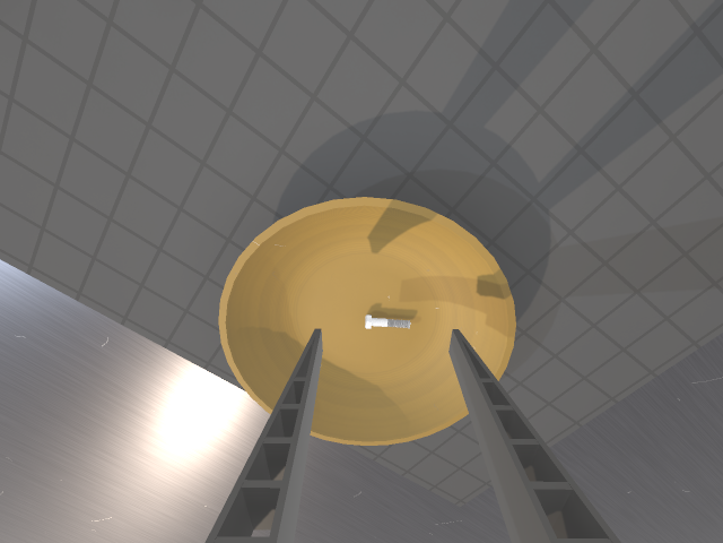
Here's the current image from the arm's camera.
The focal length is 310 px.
Where along the depth axis is point [427, 279], counting from the camera? (in metres) 0.144 m.
What's the 3D distance the bowl at [353, 282] to the bolt at [385, 322]? (in metres) 0.025 m.
what is distance of the bolt at [385, 322] to the camera
(in metres) 0.149 m.
Let me know the depth of the bowl at [353, 282]. (in metres) 0.146 m.
is point [646, 510] behind point [577, 430] depth-wise Yes.
How far is point [89, 145] from me, looking through this camera? (in metres) 0.129 m.
Compared with point [590, 304], is point [550, 134] farther from the camera? No.
